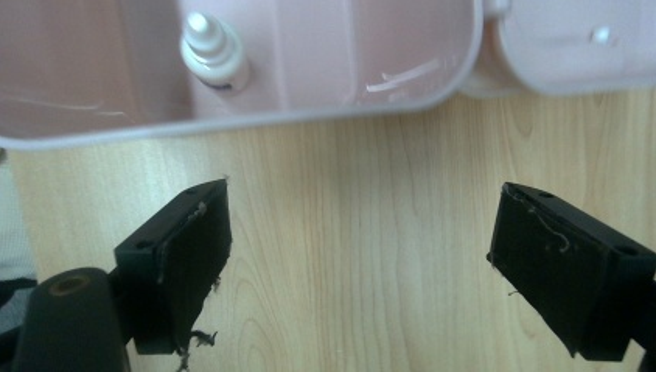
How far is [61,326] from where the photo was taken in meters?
0.050

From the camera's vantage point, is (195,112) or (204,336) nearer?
(195,112)

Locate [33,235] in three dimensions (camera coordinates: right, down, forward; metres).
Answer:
(-0.184, 0.031, 0.209)

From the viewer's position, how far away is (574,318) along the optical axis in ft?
0.226

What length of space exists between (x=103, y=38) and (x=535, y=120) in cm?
29.9

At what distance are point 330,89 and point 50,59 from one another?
164 mm

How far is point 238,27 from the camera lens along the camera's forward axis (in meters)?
0.209

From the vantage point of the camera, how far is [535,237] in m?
0.079

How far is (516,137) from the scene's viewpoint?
25.7 cm

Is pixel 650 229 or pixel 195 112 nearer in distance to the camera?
pixel 195 112

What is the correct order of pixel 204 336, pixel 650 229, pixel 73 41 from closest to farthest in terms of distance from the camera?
1. pixel 73 41
2. pixel 204 336
3. pixel 650 229

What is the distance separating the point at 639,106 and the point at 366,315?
0.276 meters

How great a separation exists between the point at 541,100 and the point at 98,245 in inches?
12.99

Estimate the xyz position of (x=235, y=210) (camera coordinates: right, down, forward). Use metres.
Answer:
(-0.062, 0.017, 0.228)

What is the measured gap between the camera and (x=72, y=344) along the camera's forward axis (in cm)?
4.7

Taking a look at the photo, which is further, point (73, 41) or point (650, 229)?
point (650, 229)

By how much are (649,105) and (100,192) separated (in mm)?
414

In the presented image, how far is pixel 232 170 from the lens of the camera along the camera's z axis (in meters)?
0.224

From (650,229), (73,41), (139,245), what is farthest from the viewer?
(650,229)

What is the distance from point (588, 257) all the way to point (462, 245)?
0.677 feet

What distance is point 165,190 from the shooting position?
8.61 inches

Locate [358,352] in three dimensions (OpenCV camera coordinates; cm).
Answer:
(2.3, 12.8, 26.0)

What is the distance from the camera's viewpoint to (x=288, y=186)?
23.2 centimetres
